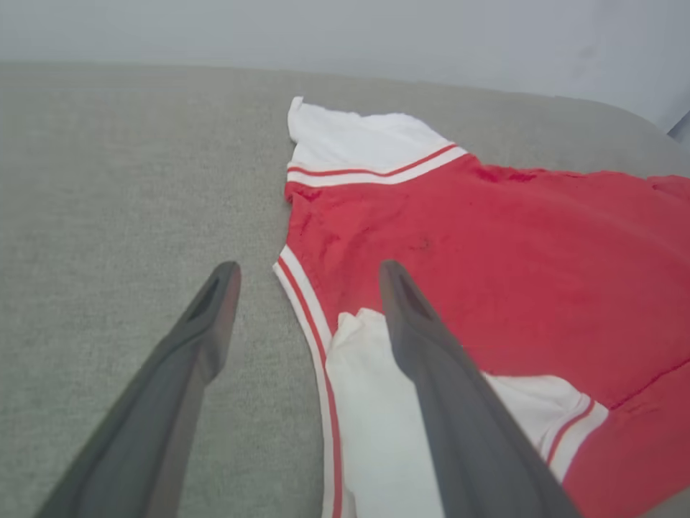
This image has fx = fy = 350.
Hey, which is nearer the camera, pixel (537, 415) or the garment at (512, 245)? pixel (537, 415)
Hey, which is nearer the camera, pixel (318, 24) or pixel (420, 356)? pixel (420, 356)
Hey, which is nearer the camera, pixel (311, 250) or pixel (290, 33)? pixel (311, 250)
